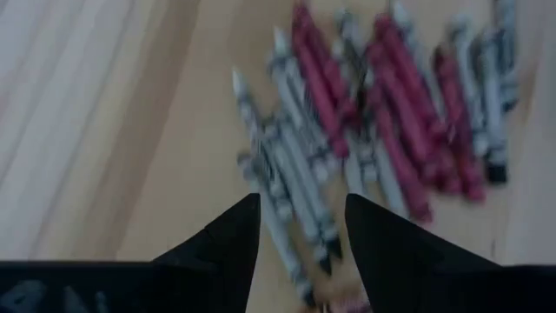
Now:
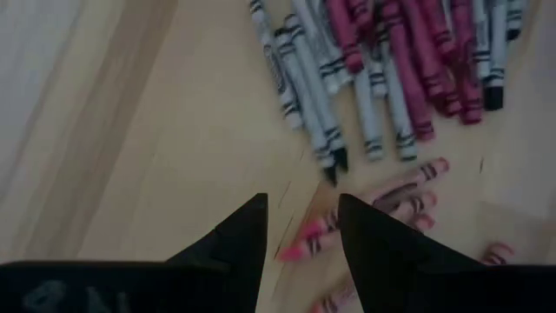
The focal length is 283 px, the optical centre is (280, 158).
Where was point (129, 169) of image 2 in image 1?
hidden
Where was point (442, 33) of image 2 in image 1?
[430, 113]
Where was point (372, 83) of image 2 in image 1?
[361, 167]
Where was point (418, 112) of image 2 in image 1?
[414, 195]
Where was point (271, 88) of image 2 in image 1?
[261, 177]
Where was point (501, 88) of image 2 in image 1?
[503, 163]
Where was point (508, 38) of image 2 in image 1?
[504, 111]
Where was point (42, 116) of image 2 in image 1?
[52, 214]
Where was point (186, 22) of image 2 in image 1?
[181, 118]
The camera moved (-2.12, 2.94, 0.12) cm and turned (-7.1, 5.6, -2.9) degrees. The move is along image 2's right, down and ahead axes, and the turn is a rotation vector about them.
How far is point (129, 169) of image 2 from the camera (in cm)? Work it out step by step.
Same point in image 1: hidden, so can't triangulate
Estimated depth ≈ 15.4 cm
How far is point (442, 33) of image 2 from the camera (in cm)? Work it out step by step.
Same point in image 1: (430, 113)
Lens distortion: small
Corrected for the turn = (430, 113) rotated by (7.1, -5.6, 2.9) degrees = (402, 86)
Disparity in y = 86 - 33 = 53 px
Pixels from centre = 86 - 158 = -72 px
Depth = (focal length * move down - pixels from centre * move ahead) / disparity = (283 * 2.94 - (-72) * 0.12) / 53 = (832.02 - (-8.64)) / 53 = 840.66 / 53 = 15.9 cm
